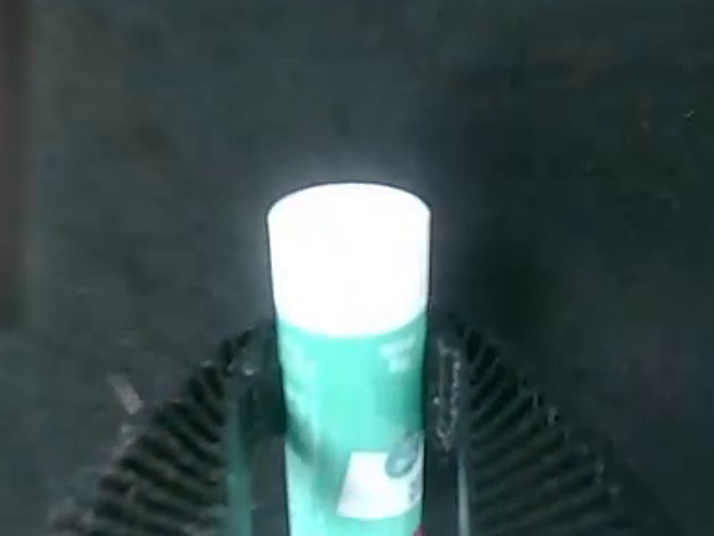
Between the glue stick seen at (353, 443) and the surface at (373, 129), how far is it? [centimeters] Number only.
5.6

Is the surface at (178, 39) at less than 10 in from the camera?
Yes.

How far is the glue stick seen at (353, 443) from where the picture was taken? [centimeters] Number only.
12.3

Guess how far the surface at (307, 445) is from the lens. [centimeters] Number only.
12.6

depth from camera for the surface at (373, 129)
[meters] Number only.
0.147

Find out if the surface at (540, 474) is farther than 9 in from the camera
No.

